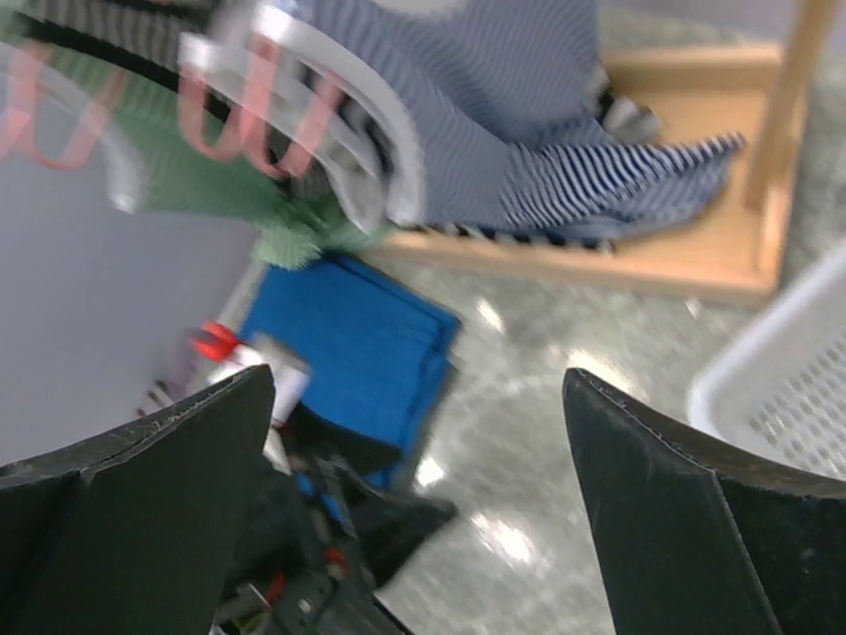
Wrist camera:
**Work out how far left or right the white basket at pixel [771, 397] is from the claw.**
294 millimeters to the right.

